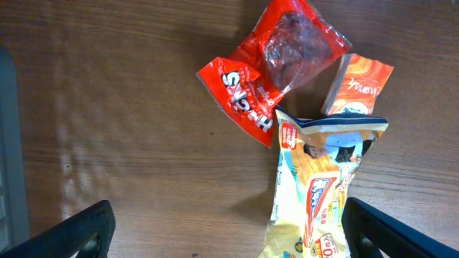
Prompt: From where this photo was taken, how far away is the yellow snack bag at (325, 143)? No need to be exact. Tell me briefly.
Response: Its depth is about 10 inches.

Prompt: Distance from the red snack packet at (294, 45) to the yellow snack bag at (325, 143)? No need to be exact. Tell me briefly.
Response: The distance is about 4 inches.

Prompt: How wide should I open the fingers to get around the orange packet at (363, 74)? No need to be exact. Tell me briefly.
Response: Best guess: 2 inches.

